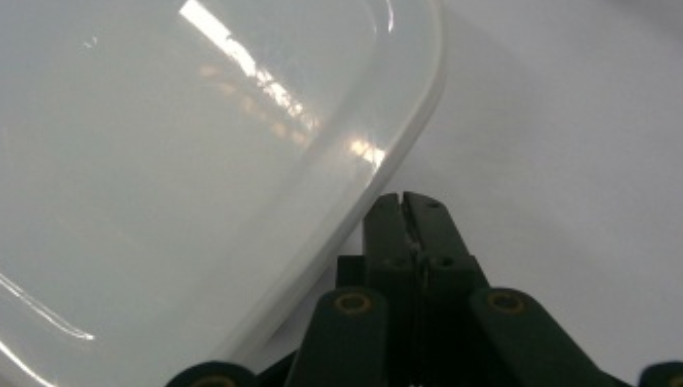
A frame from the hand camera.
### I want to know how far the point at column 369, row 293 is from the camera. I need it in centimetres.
7.5

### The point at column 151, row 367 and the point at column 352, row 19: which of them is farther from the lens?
point at column 352, row 19

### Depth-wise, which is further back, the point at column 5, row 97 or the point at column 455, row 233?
point at column 5, row 97

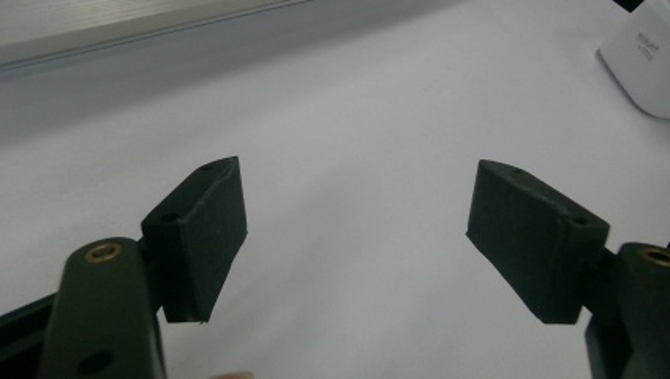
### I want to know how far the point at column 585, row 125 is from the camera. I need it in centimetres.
28.7

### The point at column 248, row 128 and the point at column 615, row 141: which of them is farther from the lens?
point at column 615, row 141

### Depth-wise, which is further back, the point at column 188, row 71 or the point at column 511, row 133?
point at column 511, row 133

